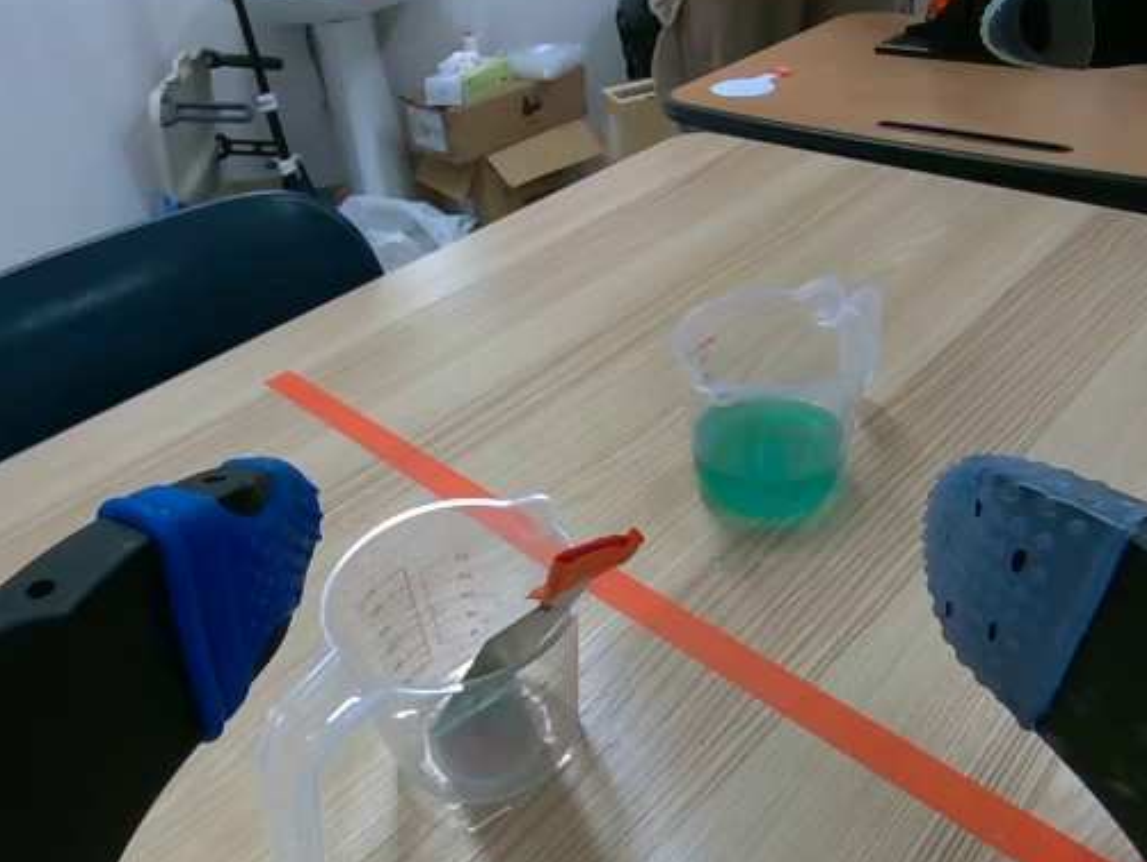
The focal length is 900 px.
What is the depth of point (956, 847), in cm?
30.9
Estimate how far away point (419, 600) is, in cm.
36.1
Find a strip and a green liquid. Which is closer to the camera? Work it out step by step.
Strip: pixel (992, 819), depth ≈ 31.5 cm
Green liquid: pixel (768, 456), depth ≈ 42.5 cm
Depths: 31.5 < 42.5
Answer: strip
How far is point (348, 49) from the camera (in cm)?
237.5
